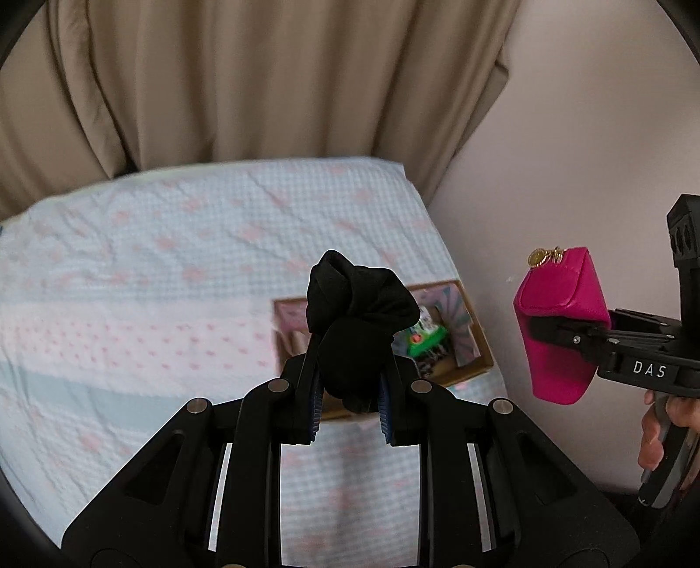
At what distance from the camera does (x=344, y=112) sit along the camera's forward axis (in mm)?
601

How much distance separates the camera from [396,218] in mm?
639

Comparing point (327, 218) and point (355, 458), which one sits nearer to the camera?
point (355, 458)

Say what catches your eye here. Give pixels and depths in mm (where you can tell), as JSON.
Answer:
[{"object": "bunched black cloth", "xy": [357, 323]}, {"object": "pale wall", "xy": [591, 152]}, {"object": "green packet", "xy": [427, 339], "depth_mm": 444}, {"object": "magenta zip pouch", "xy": [558, 290]}, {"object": "bed", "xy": [144, 279], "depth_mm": 450}, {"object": "open cardboard box", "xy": [474, 345], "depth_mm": 418}]

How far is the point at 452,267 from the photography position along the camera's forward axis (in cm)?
60.1

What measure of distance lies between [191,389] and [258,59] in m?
0.676

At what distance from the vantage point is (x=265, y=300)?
1.604 ft

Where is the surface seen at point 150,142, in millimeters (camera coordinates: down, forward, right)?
(-317, 470, -491)

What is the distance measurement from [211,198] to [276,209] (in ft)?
0.539

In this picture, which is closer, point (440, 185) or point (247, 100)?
point (247, 100)

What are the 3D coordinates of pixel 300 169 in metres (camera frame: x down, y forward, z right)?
(-0.259, 0.647, -0.126)

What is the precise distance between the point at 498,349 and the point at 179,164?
996 mm

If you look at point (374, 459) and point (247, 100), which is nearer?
point (374, 459)

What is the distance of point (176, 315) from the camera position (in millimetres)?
436

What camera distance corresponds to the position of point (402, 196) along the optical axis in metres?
0.673

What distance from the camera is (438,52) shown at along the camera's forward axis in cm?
45.7

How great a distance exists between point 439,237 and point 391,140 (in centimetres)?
32.6

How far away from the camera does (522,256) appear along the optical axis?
536 millimetres
